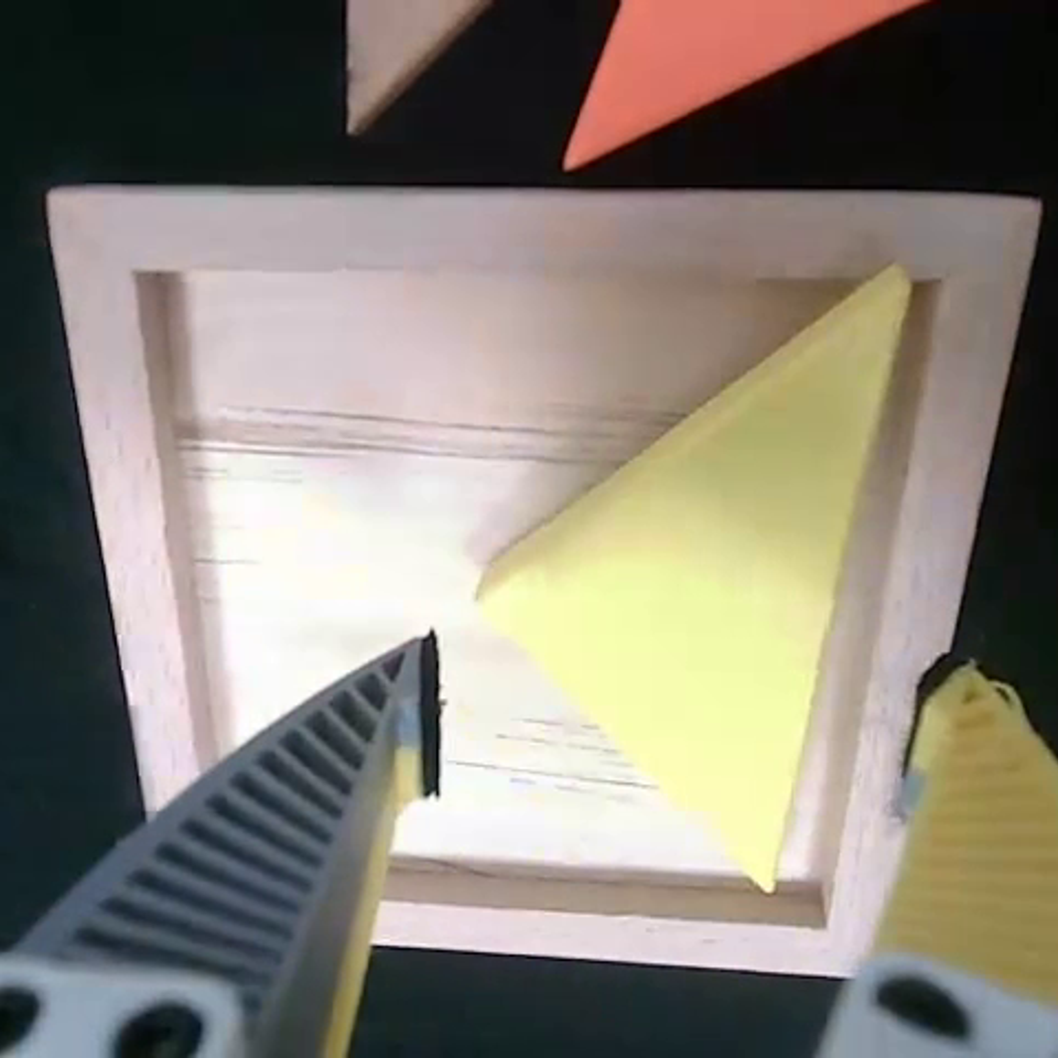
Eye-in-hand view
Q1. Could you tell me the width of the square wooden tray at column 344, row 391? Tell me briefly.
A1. Just about 124 millimeters.

